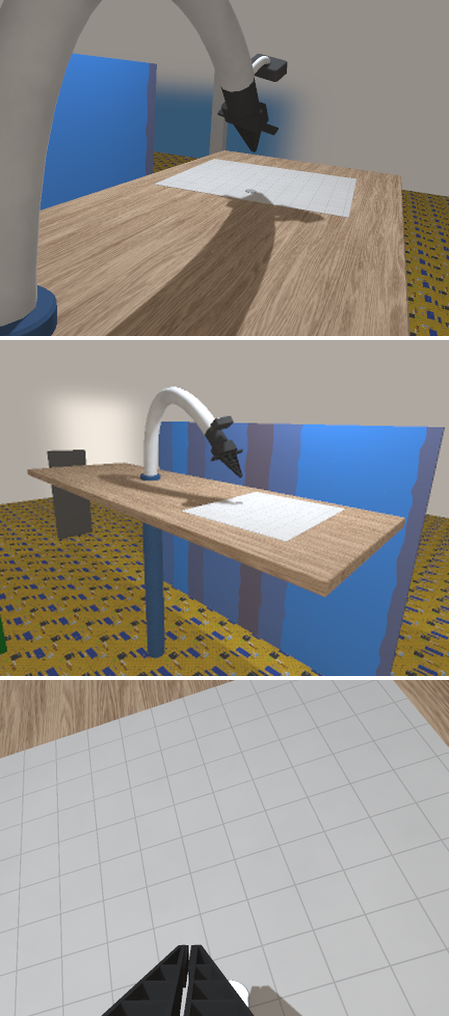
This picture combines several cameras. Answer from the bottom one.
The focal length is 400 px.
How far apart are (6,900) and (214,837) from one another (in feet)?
0.523

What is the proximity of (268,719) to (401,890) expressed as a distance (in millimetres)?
179

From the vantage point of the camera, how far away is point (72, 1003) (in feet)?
0.782

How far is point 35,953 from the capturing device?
261 millimetres

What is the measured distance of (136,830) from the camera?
30.1 centimetres

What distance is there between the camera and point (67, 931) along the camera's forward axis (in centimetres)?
26.6

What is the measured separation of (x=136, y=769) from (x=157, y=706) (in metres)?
0.078

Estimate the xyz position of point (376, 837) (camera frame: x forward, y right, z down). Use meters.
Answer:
(0.263, 0.099, -0.007)

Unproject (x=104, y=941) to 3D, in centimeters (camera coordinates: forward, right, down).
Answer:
(25.7, -7.9, 6.1)

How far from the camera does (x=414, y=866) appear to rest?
24.8 centimetres

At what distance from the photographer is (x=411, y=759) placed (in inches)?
11.46

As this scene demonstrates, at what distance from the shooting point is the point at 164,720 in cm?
36.3

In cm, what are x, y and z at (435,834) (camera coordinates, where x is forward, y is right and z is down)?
(25.7, 13.3, -0.9)

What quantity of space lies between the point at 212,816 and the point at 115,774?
0.101m

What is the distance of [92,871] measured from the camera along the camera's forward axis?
0.288m

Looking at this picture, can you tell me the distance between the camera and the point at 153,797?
12.44 inches
